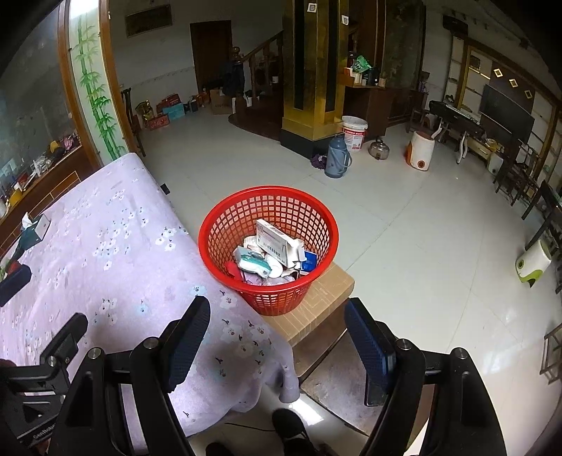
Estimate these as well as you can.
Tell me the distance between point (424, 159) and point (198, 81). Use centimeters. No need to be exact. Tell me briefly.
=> A straight line from point (424, 159) to point (198, 81) would be 449 cm long.
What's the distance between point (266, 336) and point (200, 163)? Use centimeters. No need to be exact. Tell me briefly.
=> In the real scene, point (266, 336) and point (200, 163) are separated by 218 cm, point to point.
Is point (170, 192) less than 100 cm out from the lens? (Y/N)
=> N
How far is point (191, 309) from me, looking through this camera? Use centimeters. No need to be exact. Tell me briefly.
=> The distance from the camera to point (191, 309) is 10 cm.
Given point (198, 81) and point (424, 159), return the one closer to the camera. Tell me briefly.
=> Of point (424, 159) and point (198, 81), the one nearer the lens is point (424, 159).
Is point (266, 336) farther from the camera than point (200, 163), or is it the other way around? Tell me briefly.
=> Of point (266, 336) and point (200, 163), the one sitting further away is point (200, 163).
